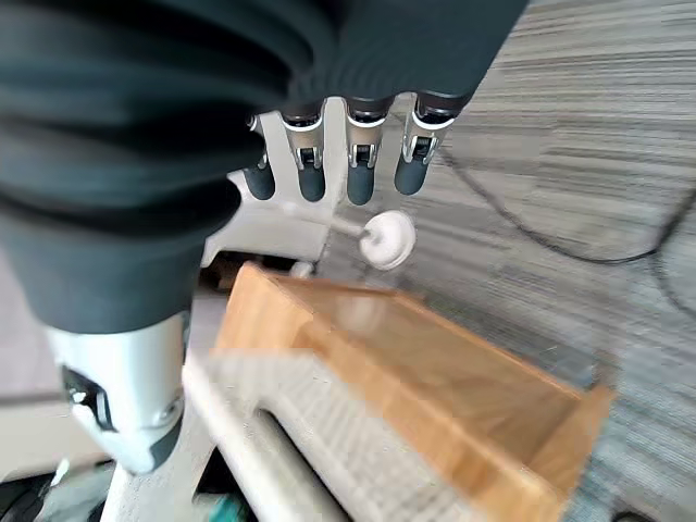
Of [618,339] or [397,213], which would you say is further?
[397,213]

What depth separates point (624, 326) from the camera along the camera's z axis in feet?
1.733

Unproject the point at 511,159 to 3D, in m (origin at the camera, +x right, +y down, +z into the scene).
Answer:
(0.357, -0.234, 0.682)

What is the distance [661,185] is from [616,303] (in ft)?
0.630

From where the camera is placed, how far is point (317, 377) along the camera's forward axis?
0.264 meters

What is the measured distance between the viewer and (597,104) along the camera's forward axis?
0.592 metres

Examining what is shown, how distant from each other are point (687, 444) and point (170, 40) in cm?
70.7

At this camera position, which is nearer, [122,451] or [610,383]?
[122,451]

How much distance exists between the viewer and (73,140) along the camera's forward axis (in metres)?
0.041

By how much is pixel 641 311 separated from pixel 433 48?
25.36 inches

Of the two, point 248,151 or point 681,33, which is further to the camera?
point 681,33

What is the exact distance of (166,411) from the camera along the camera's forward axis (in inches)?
2.85

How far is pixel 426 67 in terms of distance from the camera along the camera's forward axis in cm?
7.2

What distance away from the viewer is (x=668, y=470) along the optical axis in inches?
18.48

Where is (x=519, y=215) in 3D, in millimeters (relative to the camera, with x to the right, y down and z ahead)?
(359, -118, 659)

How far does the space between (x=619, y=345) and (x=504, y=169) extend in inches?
14.72

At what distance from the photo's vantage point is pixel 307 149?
0.490 feet

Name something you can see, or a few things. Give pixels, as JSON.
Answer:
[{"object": "stand", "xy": [435, 370]}]
